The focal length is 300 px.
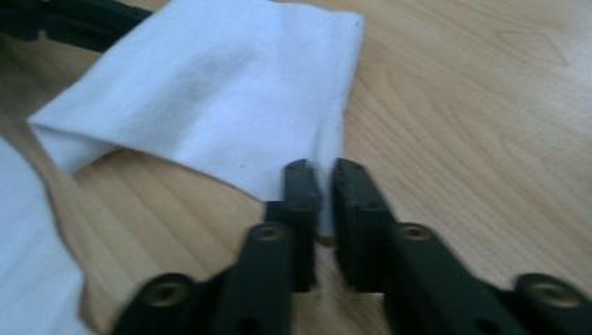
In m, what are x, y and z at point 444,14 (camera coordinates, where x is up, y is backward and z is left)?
(0.075, -0.148, -0.073)

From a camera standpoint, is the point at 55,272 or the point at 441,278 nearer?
the point at 441,278

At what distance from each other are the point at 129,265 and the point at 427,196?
0.371 ft

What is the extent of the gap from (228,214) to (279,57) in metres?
0.061

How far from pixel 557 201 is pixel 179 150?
0.134 m

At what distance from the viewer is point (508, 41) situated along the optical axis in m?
0.138

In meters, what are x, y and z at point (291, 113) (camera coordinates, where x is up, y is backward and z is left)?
(0.018, -0.102, 0.001)

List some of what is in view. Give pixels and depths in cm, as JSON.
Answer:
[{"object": "flat sock", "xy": [27, 244], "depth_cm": 11.4}, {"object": "folded sock", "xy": [210, 90], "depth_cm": 10.4}]

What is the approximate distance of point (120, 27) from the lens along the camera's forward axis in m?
0.130

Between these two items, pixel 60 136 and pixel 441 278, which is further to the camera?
pixel 60 136

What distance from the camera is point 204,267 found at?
108 mm

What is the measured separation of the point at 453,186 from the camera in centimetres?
11.2

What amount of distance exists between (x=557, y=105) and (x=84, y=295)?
196mm

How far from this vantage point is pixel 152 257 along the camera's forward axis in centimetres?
11.2

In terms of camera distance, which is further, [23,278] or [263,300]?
[23,278]

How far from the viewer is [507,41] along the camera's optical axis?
13.8cm

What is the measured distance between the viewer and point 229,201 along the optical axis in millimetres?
116

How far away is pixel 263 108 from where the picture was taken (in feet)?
0.339
